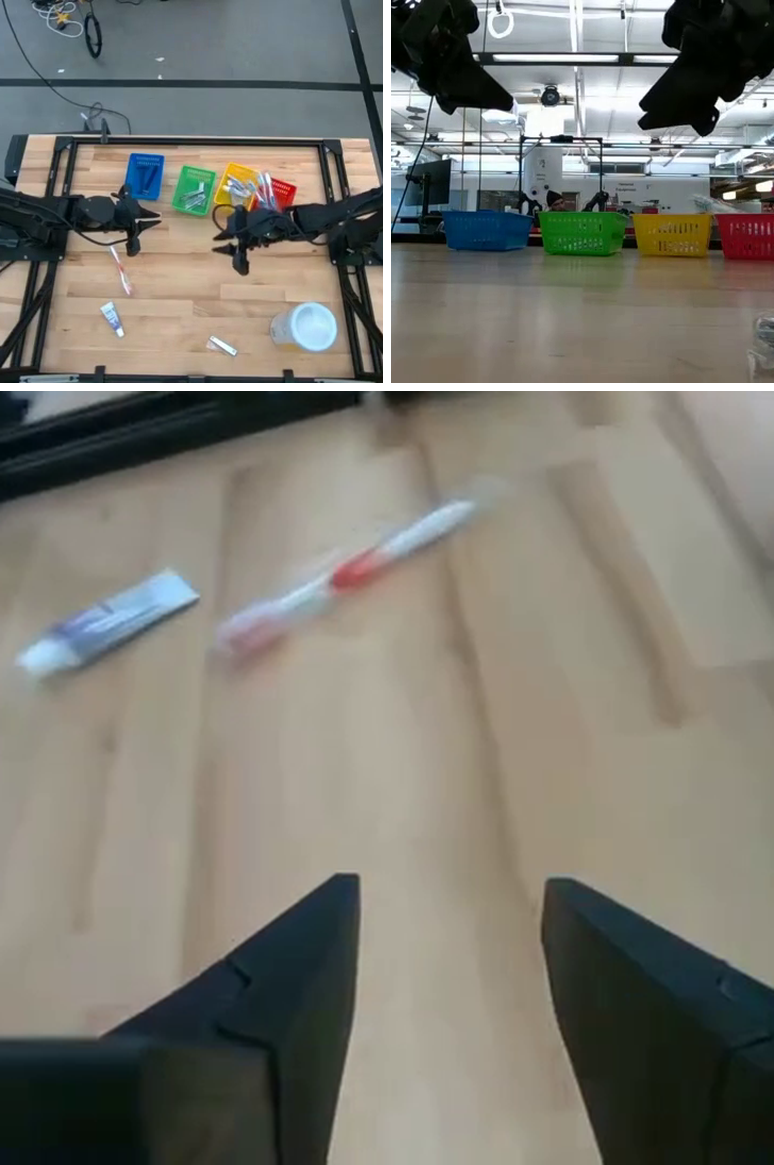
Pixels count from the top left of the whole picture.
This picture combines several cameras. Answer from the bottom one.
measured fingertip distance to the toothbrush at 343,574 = 0.299 m
